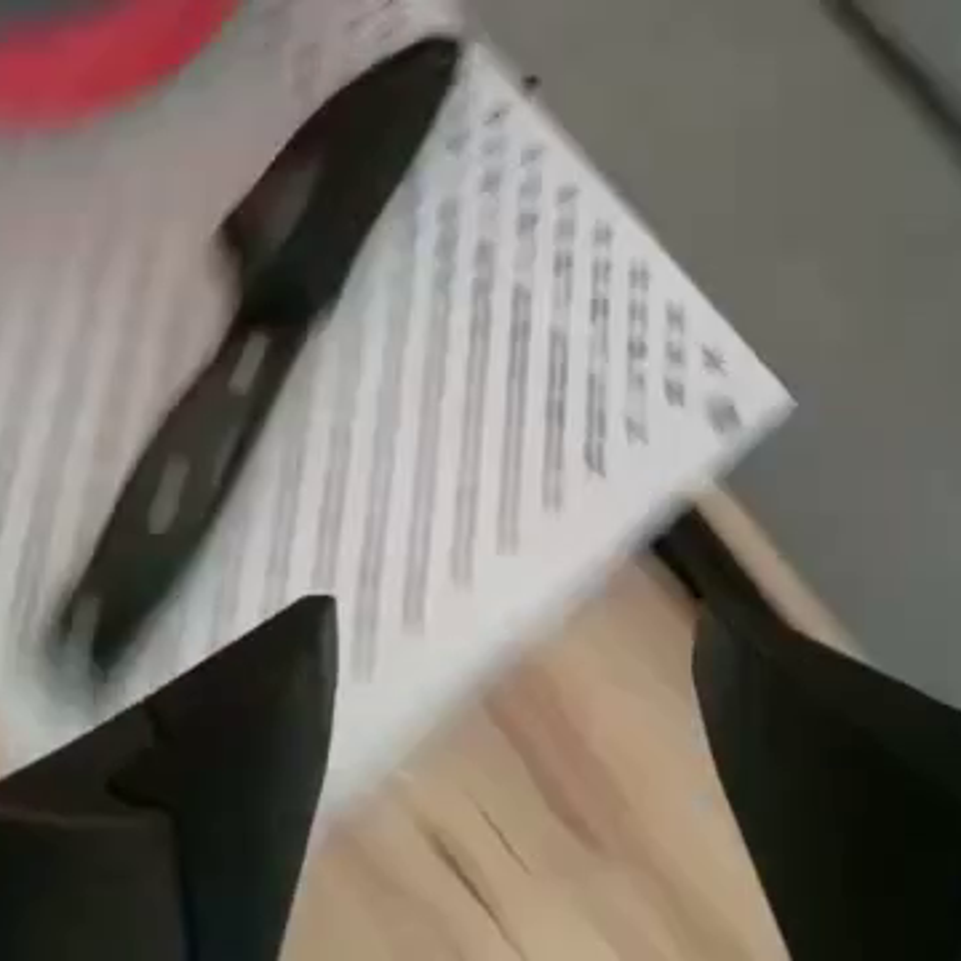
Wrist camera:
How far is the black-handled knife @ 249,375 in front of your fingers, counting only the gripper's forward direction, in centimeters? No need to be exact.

around 11 cm

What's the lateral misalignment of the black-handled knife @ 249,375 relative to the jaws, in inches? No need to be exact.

2 in left

